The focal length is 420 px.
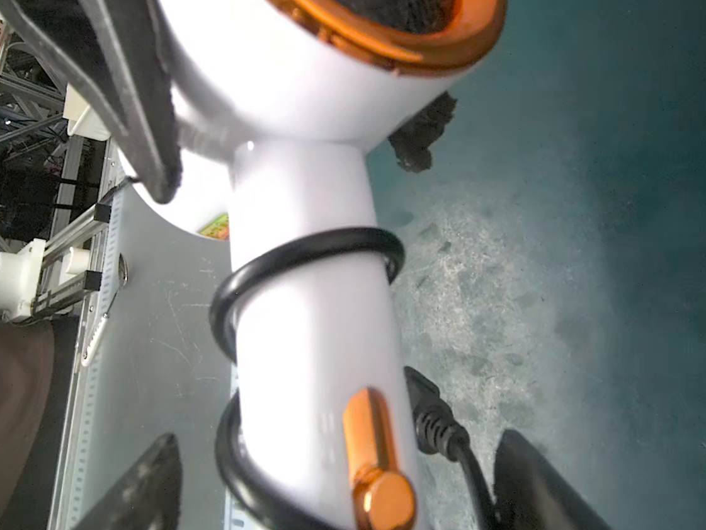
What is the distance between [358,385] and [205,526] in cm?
41.6

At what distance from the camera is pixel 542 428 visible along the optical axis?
0.25 m

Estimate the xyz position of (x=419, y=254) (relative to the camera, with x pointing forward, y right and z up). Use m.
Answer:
(0.316, 0.048, 0.009)

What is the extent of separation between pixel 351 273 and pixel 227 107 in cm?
4.0

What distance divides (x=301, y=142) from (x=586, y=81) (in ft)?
0.81

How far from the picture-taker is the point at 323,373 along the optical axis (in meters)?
0.08

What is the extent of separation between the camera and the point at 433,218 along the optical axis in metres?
0.31

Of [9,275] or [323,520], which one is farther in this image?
[9,275]

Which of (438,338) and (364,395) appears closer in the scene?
(364,395)

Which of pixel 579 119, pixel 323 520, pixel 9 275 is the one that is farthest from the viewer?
pixel 9 275

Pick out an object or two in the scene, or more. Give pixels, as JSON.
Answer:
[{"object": "cord", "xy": [300, 249]}]

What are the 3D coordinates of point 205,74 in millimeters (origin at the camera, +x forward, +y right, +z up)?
(78, -29, 35)

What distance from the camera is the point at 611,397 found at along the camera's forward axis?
23.1 centimetres

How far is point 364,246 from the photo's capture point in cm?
8.4

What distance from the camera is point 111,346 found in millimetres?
621

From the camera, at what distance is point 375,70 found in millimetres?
70

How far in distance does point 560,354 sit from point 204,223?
0.691ft

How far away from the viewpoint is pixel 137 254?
2.062 feet
